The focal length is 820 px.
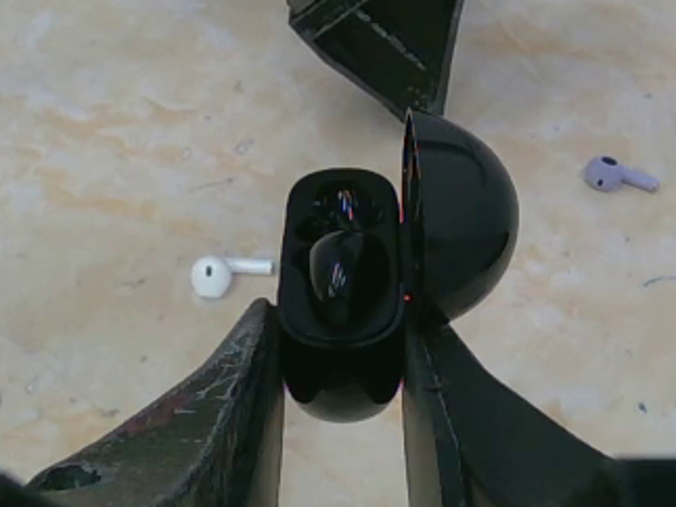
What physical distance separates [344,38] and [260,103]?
3.06 inches

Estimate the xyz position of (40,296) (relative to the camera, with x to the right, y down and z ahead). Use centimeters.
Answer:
(-11.4, 1.6, 32.1)

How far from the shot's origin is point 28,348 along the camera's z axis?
308mm

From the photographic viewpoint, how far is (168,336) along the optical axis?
0.312m

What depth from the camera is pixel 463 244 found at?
122mm

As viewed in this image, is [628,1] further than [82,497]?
Yes

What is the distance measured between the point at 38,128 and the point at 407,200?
0.283m

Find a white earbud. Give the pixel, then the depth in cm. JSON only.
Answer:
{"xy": [218, 273], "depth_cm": 31.6}

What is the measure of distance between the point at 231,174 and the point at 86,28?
0.407ft

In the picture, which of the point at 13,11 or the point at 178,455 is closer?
the point at 178,455

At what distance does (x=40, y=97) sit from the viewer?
1.252ft

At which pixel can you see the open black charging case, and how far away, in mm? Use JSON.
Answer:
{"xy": [338, 248], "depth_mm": 127}

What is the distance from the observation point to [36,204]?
13.64 inches

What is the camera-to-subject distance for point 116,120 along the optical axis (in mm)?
374

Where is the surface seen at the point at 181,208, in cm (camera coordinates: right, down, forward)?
(-6.5, -1.9, 34.6)

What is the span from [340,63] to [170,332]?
0.122 m

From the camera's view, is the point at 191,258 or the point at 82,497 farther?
the point at 191,258

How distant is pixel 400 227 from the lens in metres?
0.135

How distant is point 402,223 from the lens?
13.3cm
